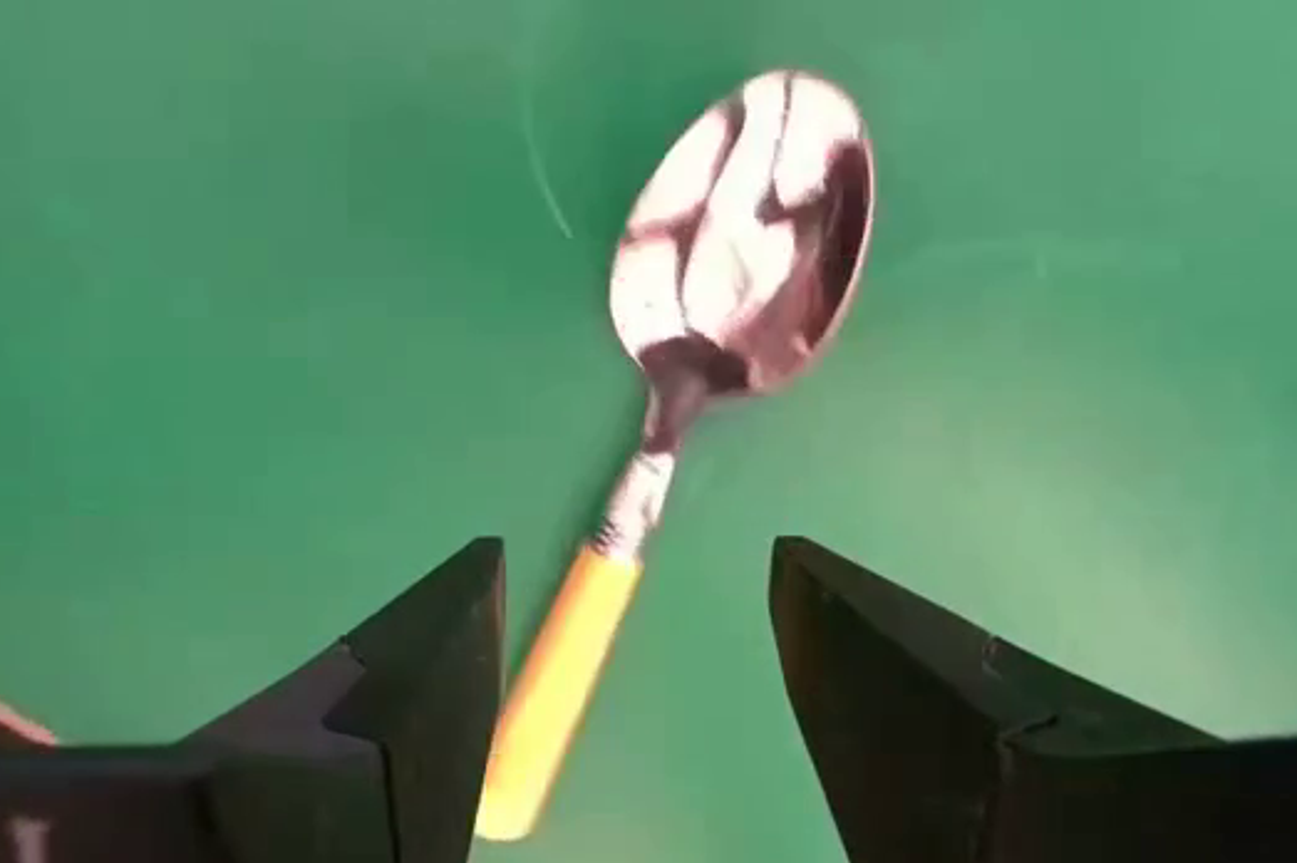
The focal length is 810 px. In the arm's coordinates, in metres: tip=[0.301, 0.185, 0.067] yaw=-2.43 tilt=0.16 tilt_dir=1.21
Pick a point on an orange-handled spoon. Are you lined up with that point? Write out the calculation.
Orange-handled spoon: at (646, 472)
Where the gripper would land: (676, 413)
Gap right in the picture ≈ -0.005 m
Gap up in the picture ≈ -0.015 m
Picture right, in the arm's axes = (cos(yaw), sin(yaw)) = (cos(-2.43), sin(-2.43)) = (-0.757, -0.653)
Picture up, in the arm's axes = (-sin(yaw), cos(yaw)) = (0.653, -0.757)
Move = gap right × picture right + gap up × picture up = -0.005 × (-0.757, -0.653) + (-0.015) × (0.653, -0.757) = (-0.006, 0.015) m
Goal = tip + move = (0.301, 0.185) + (-0.006, 0.015) = (0.295, 0.200) m
Length of the move = √((-0.006)² + 0.015²) = 0.016 m
Lined up (within 0.02 m)? 0.016 < 0.02, so yes
